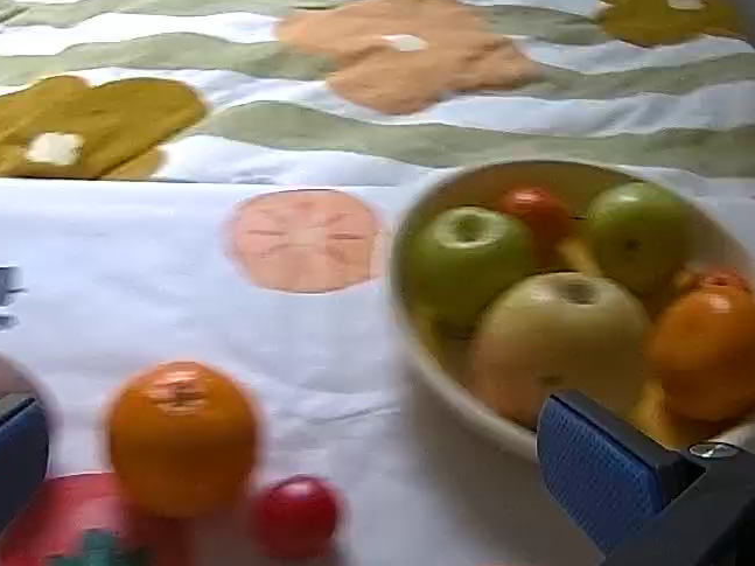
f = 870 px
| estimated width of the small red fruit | 3.2 cm. |
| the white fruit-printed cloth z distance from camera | 41.3 cm. |
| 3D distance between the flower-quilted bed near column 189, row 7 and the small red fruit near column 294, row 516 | 82.3 cm. |
